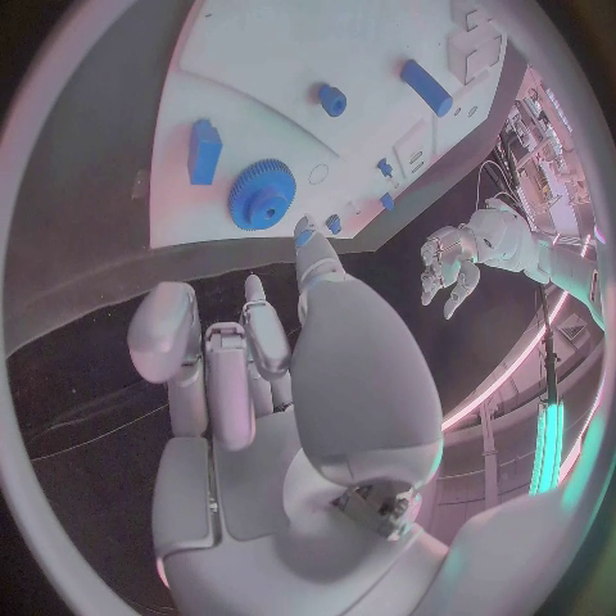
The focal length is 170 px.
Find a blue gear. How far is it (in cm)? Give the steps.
Pixel: (263, 191)
Edges: (245, 228), (278, 160)
Apparent size = √((278 - 245)² + (228 - 160)²) = 76 px
Physical size ≈ 5.5 cm
Depth = focal length × physical size / apparent size = 170 × 5.5 / 76 = 12.3 cm
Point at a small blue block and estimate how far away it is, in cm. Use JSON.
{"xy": [204, 150], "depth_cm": 6.0}
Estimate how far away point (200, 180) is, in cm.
7.2
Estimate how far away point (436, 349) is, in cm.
92.4
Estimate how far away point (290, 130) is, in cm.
9.9
